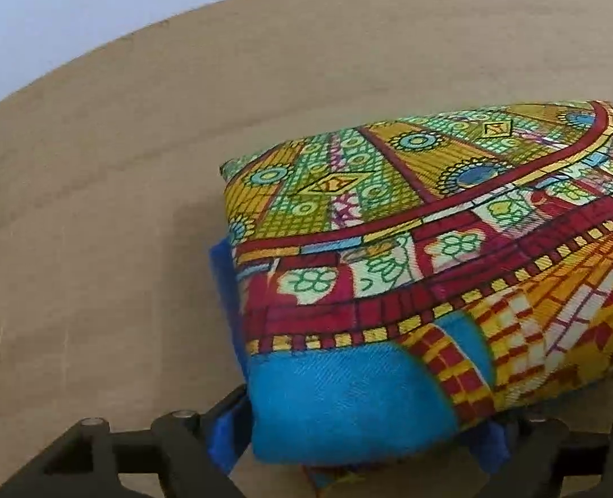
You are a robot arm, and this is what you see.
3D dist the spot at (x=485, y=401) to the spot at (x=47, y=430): 21.6 centimetres
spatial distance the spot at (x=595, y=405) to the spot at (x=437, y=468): 7.4 centimetres
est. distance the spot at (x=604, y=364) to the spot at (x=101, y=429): 14.2 centimetres
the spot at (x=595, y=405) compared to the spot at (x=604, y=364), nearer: the spot at (x=604, y=364)
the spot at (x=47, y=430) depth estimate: 18.5 centimetres
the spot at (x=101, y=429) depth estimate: 8.4 centimetres
